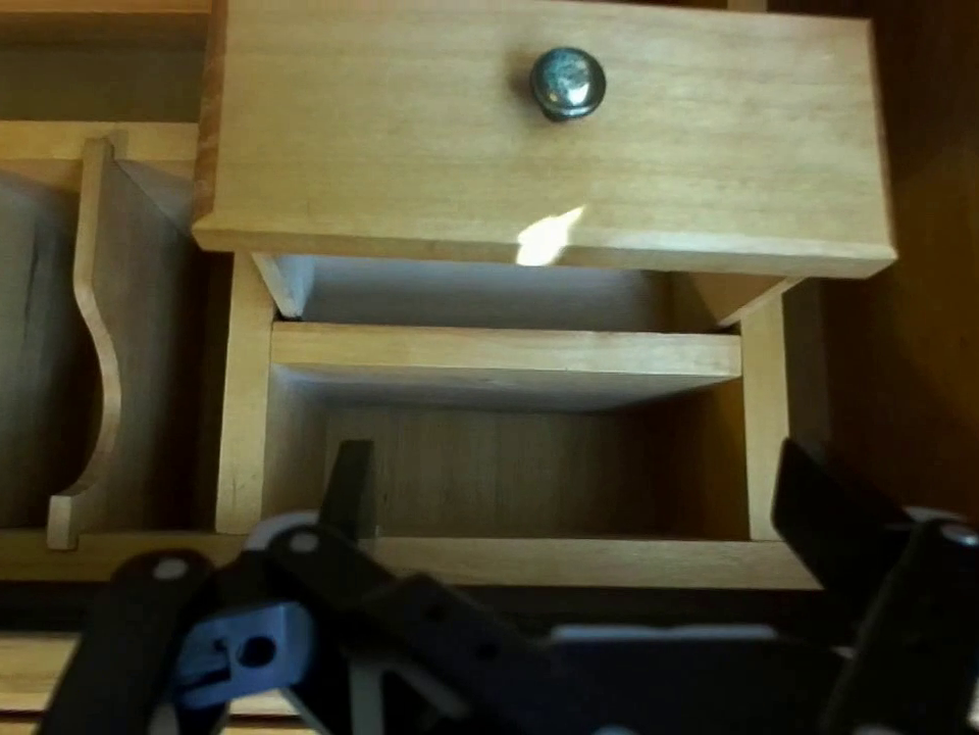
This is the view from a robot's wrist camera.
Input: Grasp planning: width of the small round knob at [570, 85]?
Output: 21 millimeters
